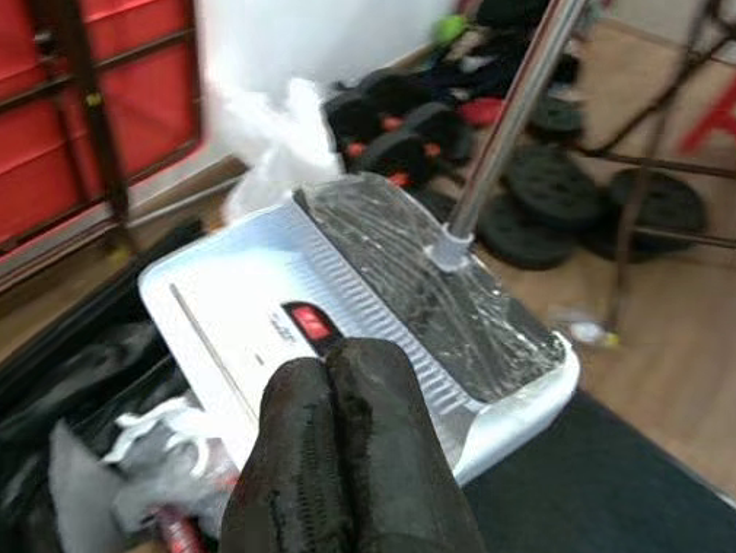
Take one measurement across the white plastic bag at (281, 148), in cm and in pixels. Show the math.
Actual span ≈ 19.2 cm
Endpoints: (233, 153), (333, 143)
Span in pixels = √((333 - 233)² + (153 - 143)²) = 100 px
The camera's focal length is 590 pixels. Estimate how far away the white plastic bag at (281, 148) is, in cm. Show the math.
Depth = focal length × actual span / span in pixels = 590 × 19.2 / 100 = 113.3 cm
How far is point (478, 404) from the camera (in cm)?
38.4
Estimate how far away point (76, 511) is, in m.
0.593
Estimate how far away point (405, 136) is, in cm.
116.4
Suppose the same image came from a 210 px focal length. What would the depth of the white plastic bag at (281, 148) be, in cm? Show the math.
Depth = focal length × actual span / span in pixels = 210 × 19.2 / 100 = 40.3 cm
